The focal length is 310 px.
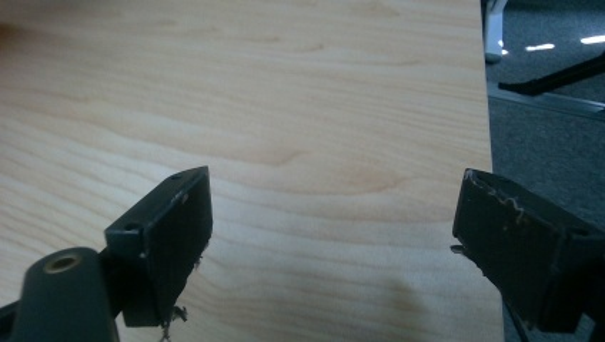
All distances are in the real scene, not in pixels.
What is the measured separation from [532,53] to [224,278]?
1.49 m

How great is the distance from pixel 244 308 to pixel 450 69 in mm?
189

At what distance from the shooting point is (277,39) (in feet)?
0.73

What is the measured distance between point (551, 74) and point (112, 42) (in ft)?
4.27

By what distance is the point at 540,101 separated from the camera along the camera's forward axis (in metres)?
1.07

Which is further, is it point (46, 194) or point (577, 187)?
point (577, 187)

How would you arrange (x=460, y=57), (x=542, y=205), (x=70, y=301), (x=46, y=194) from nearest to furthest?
(x=70, y=301)
(x=542, y=205)
(x=46, y=194)
(x=460, y=57)

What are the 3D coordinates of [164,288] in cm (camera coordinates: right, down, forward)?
(-3.1, 2.7, 6.9)

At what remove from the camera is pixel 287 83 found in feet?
0.63

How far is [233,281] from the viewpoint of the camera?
12.0 cm

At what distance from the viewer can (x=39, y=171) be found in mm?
152

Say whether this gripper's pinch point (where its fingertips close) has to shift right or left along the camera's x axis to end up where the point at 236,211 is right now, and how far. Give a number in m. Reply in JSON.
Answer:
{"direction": "left", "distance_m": 0.038}

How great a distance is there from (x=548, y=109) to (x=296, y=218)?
4.138 ft

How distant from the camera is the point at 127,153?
15.9cm

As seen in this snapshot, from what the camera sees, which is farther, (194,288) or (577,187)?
(577,187)

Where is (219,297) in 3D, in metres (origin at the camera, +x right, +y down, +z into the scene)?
(-0.031, 0.048, 0.116)

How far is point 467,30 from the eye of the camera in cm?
23.2

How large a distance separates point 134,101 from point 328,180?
0.411 ft

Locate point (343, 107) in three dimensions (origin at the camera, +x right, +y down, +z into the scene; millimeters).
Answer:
(24, -37, 180)

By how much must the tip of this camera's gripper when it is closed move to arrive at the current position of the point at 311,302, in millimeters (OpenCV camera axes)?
(-5, 43, 3)

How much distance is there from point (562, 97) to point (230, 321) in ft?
4.46

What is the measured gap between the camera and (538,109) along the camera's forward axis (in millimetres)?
1048

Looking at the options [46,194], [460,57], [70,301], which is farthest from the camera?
[460,57]

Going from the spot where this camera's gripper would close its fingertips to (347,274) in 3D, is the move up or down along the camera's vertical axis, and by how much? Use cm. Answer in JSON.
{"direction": "down", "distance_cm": 3.4}

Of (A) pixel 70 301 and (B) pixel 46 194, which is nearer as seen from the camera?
(A) pixel 70 301

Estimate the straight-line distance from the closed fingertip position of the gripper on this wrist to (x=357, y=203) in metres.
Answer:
0.03

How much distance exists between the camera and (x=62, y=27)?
0.768 ft
